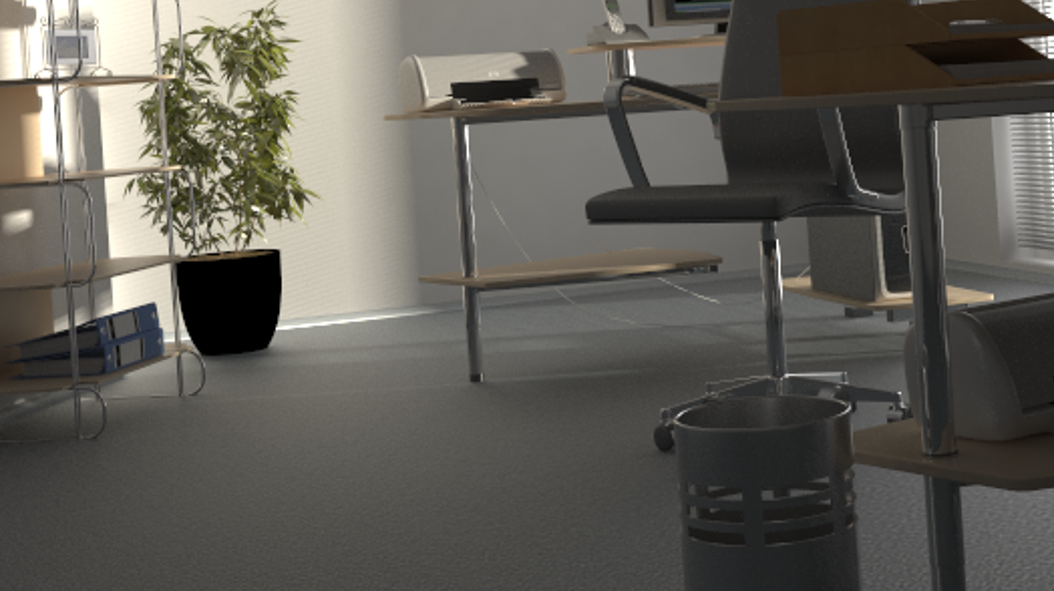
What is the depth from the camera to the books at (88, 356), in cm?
462.2
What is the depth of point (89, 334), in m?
4.573
